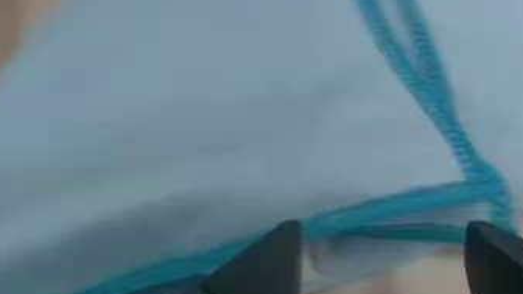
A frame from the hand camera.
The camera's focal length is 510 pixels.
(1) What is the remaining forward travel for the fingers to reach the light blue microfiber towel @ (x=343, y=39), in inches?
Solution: 2.7 in.
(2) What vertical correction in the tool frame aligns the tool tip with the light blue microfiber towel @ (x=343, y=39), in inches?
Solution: Up: 1.3 in.
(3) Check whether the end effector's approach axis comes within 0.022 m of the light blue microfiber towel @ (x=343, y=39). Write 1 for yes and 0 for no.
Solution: 0
